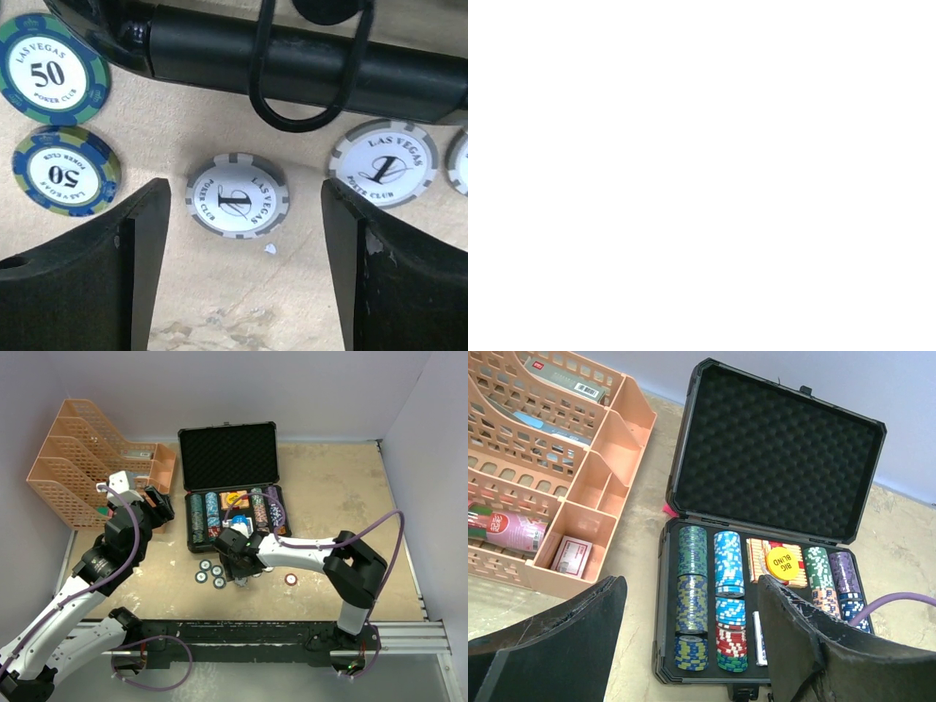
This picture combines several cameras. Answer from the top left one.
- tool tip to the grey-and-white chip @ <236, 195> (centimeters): 0.9
